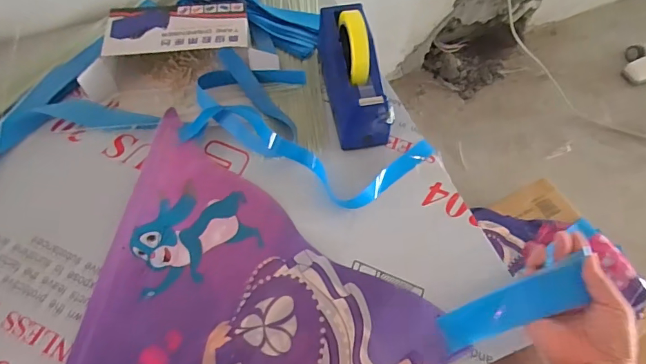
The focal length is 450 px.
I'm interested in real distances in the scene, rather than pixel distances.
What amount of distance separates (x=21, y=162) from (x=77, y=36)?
29.0 centimetres

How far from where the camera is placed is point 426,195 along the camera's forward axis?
2.008 ft

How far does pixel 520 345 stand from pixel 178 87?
0.585 m

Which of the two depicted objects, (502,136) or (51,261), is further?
(502,136)

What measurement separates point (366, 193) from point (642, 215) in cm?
85.8

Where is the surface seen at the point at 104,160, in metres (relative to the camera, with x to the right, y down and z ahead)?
(-0.311, -0.030, 0.627)

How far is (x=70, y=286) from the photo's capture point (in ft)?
1.759

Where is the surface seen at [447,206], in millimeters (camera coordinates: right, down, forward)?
(168, 32, 605)

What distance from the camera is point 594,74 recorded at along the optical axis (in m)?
1.259

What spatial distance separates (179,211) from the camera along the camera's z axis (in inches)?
23.14

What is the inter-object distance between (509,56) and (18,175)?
1.274 m

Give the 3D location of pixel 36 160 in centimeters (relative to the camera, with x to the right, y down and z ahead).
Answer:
(-40.6, -3.0, 62.2)

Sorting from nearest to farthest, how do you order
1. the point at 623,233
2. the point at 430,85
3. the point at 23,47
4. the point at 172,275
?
the point at 172,275
the point at 23,47
the point at 623,233
the point at 430,85

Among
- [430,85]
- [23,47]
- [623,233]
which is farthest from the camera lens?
[430,85]

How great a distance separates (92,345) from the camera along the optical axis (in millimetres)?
493

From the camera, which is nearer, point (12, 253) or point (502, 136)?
point (12, 253)

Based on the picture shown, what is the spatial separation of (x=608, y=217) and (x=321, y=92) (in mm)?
839

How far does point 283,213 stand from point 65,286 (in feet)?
0.913

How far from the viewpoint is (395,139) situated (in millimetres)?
661

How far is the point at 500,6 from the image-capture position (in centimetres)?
123.9

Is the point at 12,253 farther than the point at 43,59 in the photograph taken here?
No

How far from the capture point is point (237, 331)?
520 millimetres

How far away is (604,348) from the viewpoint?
0.422m
